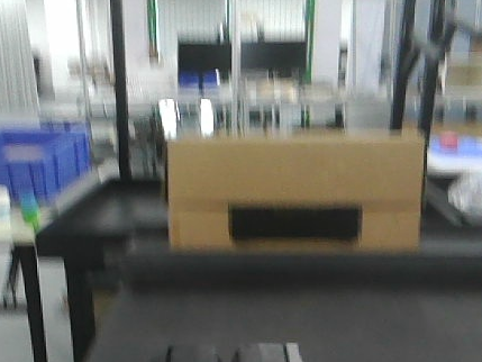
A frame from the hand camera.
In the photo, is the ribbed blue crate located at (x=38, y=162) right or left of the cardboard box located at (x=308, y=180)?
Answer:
left
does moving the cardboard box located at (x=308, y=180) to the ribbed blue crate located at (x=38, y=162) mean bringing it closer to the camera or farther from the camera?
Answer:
farther
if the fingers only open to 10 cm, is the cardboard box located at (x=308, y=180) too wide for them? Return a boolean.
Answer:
true
